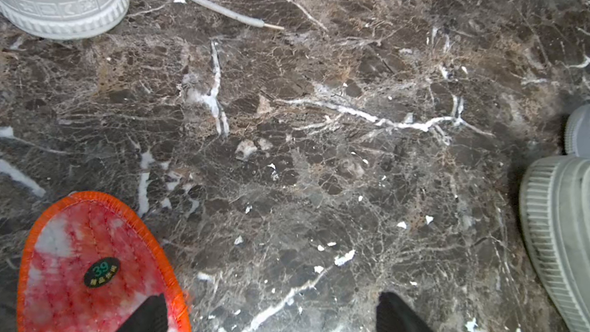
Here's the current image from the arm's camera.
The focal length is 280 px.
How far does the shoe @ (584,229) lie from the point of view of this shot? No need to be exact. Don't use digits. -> Nine inches.
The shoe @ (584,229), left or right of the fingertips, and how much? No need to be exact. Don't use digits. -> Right ten inches.
